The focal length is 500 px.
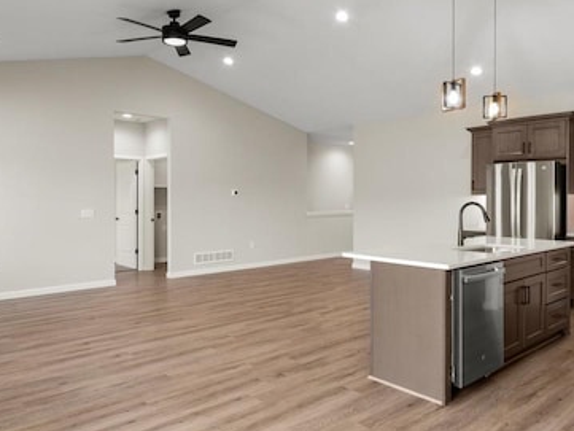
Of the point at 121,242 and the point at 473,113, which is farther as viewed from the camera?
the point at 121,242

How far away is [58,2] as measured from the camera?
458 centimetres

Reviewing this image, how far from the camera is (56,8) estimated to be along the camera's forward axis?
4.76 m

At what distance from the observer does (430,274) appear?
319 cm

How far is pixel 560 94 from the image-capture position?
20.2 feet

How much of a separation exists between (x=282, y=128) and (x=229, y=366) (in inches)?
251

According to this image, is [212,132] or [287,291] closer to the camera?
[287,291]

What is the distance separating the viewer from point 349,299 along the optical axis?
6.35 m

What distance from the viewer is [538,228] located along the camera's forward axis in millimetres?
5650

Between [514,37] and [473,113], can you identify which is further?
[473,113]

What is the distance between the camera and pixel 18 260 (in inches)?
272

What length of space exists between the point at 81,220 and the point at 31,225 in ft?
2.12

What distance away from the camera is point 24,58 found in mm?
6642

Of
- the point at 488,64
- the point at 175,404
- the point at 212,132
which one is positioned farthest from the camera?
the point at 212,132

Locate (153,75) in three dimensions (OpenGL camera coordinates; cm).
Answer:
(-212, 225, -800)

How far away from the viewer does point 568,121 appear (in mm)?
5655

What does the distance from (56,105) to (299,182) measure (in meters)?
4.63

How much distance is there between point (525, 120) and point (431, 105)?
1746 mm

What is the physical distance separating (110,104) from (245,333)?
4.45 metres

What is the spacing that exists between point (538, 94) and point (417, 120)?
2.06m

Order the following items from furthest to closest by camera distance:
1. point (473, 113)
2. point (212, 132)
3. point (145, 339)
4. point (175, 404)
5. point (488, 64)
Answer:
point (212, 132) > point (473, 113) > point (488, 64) > point (145, 339) > point (175, 404)

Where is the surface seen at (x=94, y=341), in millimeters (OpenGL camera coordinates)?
(-1780, -1163, -4822)

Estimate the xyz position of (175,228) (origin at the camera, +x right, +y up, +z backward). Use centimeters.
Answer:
(-182, -20, -837)
